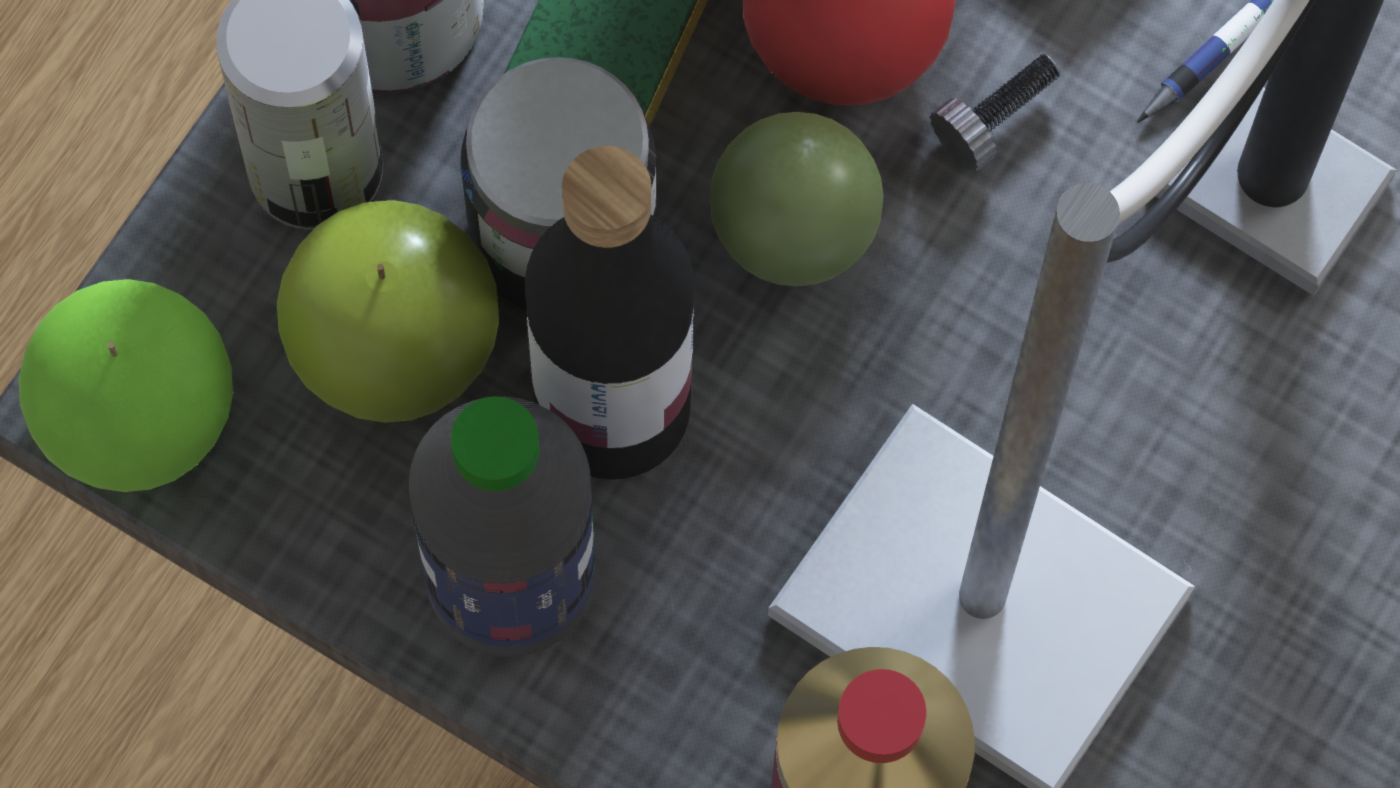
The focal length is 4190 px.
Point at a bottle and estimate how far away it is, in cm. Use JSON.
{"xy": [504, 525], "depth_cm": 145.9}
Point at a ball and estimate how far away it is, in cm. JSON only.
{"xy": [796, 199], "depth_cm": 157.6}
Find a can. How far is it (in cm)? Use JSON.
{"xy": [301, 106], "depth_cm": 151.6}
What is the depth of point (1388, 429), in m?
1.618
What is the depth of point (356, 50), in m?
1.521
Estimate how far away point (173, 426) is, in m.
1.550
